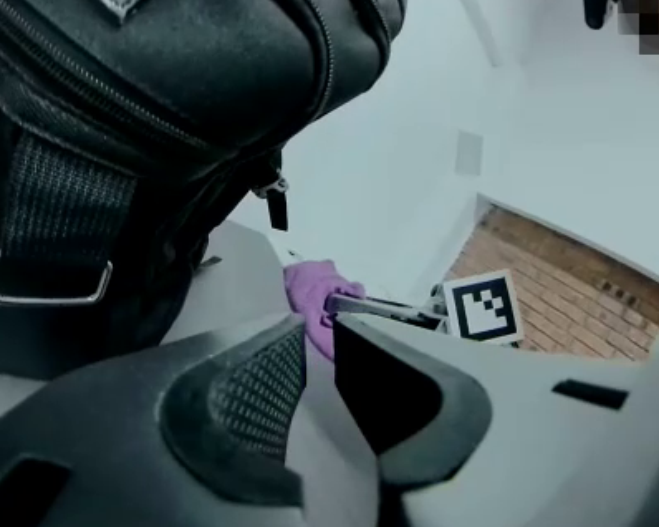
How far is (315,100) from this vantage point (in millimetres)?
76

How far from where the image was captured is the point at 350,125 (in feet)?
2.524

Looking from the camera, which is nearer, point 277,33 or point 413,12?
point 277,33

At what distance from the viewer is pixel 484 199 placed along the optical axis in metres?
1.221

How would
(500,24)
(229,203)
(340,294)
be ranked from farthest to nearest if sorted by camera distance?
(500,24), (340,294), (229,203)

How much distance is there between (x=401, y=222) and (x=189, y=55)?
3.830 ft

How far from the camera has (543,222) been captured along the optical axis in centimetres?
97.2

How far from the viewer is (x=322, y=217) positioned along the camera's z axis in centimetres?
91.9

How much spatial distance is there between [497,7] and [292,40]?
63.52 inches

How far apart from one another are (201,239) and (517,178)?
1407mm

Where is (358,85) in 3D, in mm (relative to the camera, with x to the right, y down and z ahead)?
(15, -83, 98)

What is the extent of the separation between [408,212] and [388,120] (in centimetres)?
45.4

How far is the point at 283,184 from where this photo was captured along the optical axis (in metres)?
0.216

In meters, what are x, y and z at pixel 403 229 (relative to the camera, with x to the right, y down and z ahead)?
(0.352, -0.153, 1.170)

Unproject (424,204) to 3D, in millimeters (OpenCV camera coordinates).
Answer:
(470, -273, 1164)

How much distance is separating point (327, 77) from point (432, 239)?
1.338 meters

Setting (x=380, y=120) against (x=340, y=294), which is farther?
(x=380, y=120)

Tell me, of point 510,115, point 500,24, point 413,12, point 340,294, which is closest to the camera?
point 340,294

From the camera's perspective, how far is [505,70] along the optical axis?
38.75 inches

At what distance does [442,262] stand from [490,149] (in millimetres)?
679

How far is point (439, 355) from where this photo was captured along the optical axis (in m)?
0.075

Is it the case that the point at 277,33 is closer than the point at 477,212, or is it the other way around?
the point at 277,33

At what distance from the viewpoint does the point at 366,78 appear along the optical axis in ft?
0.321
